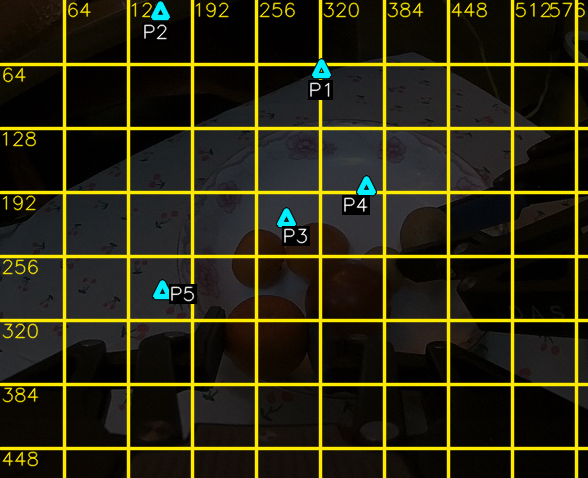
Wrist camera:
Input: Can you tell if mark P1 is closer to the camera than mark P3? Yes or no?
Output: no
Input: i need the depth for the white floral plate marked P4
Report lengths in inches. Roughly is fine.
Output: Roughly 10 inches.
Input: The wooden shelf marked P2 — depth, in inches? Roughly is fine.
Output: Approximately 9 inches.
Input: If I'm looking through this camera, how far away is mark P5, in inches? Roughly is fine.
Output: 9 inches from the camera.
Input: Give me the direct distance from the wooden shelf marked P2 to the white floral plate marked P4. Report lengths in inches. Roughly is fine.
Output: It comes to 8 inches.
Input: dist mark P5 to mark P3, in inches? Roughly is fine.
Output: approx 3 inches
